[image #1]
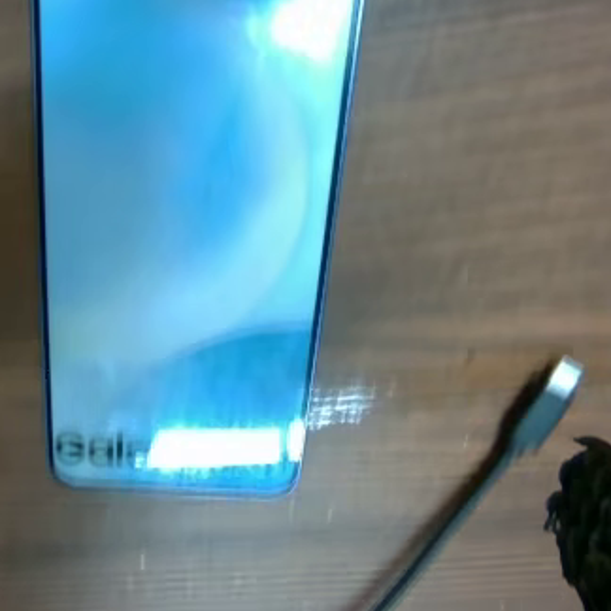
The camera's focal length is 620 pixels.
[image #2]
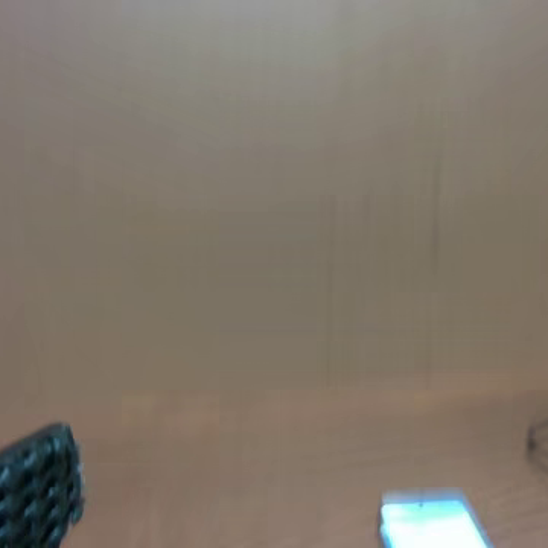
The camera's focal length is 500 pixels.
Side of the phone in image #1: left.
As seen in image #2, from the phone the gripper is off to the left.
